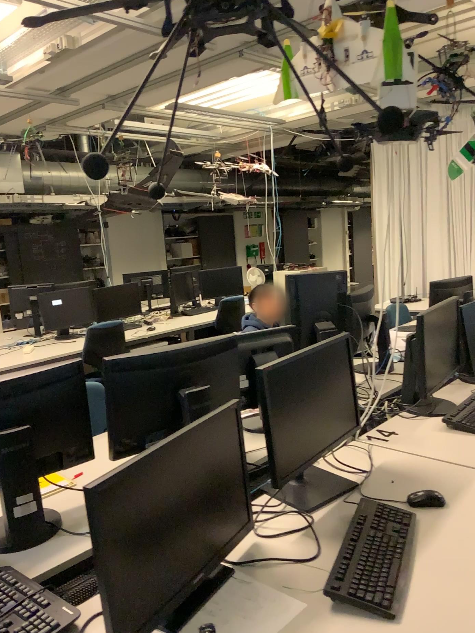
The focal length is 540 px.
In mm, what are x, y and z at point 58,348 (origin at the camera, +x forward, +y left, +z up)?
(4601, 1517, -275)

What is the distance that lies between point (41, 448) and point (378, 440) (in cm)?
127

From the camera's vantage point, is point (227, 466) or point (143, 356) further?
point (143, 356)

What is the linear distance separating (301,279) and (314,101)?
3.99ft

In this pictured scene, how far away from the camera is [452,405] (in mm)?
2457

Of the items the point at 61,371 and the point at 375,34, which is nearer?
the point at 375,34

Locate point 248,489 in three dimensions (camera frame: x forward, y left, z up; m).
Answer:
(1.57, -0.03, -0.50)

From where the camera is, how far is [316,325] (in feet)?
9.06

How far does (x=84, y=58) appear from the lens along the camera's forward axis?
363 centimetres

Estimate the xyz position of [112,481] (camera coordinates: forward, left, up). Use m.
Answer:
(1.08, 0.25, -0.33)

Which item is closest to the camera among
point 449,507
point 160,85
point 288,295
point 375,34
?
point 375,34

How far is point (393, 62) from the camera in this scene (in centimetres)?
143

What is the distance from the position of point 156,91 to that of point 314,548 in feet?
13.1

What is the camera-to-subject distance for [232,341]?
2234 mm

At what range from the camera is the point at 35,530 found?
5.30ft

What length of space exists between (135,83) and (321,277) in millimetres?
2399

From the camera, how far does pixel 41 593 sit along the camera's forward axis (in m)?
1.31

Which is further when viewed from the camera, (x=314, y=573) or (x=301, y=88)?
(x=301, y=88)

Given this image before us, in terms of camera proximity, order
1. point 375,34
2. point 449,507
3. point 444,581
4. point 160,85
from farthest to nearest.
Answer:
point 160,85, point 449,507, point 375,34, point 444,581

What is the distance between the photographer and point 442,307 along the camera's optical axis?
2576mm

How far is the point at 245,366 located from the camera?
2.38m

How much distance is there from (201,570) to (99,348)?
11.1 ft

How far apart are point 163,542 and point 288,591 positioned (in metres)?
0.33
